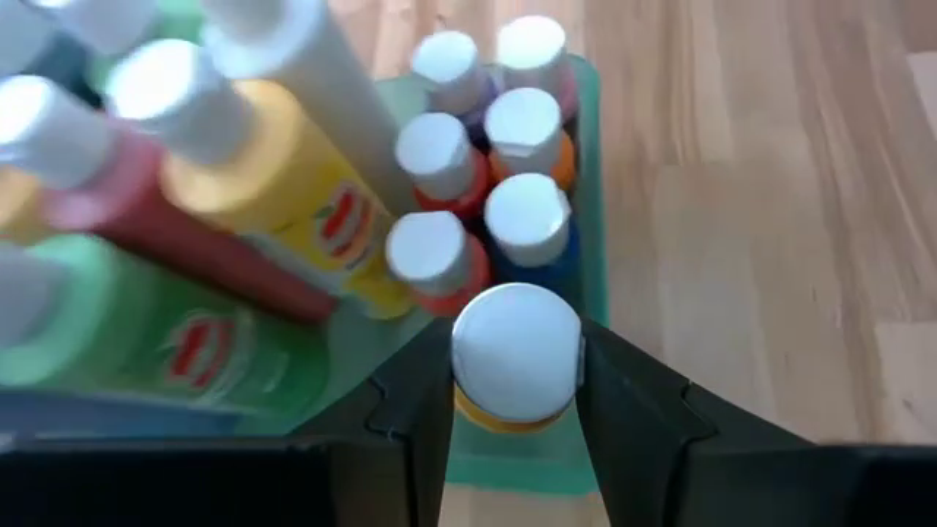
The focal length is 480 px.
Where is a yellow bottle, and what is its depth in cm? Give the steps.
Location: (261, 177)
Edges: (237, 231), (304, 116)
Size in the image = sqrt((304 - 237)^2 + (231 - 116)^2) = 133 px
Actual size: about 4.2 cm
Distance from the camera = focal length * actual size / size in the image = 480 * 4.2 / 133 = 15.2 cm
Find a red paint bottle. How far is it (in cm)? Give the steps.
Location: (437, 258)
Edges: (408, 284), (466, 232)
Size in the image = sqrt((466 - 408)^2 + (284 - 232)^2) = 78 px
Actual size: about 2.6 cm
Distance from the camera = focal length * actual size / size in the image = 480 * 2.6 / 78 = 16.0 cm
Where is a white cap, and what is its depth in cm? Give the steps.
Location: (56, 133)
Edges: (29, 172), (68, 94)
Size in the image = sqrt((68 - 29)^2 + (172 - 94)^2) = 87 px
Actual size: about 2.6 cm
Distance from the camera = focal length * actual size / size in the image = 480 * 2.6 / 87 = 14.3 cm
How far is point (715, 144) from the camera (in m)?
0.259
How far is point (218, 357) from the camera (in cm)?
18.3
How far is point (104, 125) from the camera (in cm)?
15.0
